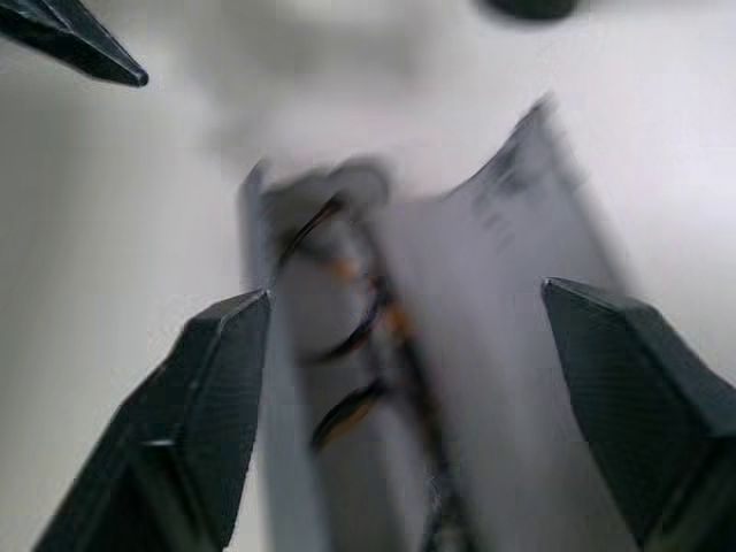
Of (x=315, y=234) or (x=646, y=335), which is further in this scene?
(x=315, y=234)

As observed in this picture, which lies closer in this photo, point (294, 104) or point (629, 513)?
point (629, 513)

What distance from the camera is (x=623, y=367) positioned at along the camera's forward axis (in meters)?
0.07

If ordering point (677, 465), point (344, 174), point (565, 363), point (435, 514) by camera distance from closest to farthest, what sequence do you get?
point (677, 465) → point (565, 363) → point (435, 514) → point (344, 174)

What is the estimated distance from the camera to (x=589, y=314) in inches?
3.25

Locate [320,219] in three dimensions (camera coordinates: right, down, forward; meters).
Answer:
(-0.017, -0.023, 0.182)

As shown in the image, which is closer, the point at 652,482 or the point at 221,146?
the point at 652,482

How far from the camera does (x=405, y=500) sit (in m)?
0.14

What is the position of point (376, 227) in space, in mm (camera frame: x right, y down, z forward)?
(6, -19, 181)

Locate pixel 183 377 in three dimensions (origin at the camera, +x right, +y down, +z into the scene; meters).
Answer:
(-0.025, 0.014, 0.064)

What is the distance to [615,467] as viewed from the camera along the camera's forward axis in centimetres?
7.4

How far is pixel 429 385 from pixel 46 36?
0.491 ft

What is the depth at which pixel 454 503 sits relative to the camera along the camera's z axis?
0.437 ft

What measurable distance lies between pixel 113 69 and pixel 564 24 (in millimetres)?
226

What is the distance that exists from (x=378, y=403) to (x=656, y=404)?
0.10 meters

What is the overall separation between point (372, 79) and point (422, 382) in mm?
150

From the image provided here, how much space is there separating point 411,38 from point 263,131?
97 millimetres

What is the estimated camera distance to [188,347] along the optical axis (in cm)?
6.9

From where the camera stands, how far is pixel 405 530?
13.1cm

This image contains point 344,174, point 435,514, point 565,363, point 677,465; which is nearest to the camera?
point 677,465

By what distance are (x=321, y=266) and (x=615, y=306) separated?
114mm

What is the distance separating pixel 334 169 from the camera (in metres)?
0.19

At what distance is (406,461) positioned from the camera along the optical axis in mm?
141
